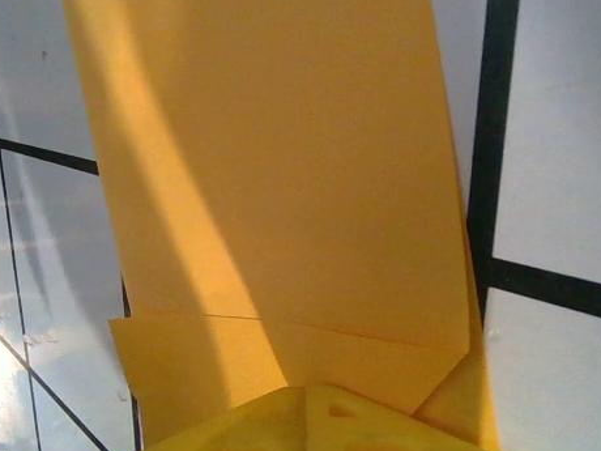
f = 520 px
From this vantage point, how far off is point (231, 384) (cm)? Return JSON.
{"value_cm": 10.9}
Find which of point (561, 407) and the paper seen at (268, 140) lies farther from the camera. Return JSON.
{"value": "paper seen at (268, 140)"}
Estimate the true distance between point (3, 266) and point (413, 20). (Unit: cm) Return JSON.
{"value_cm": 22.2}
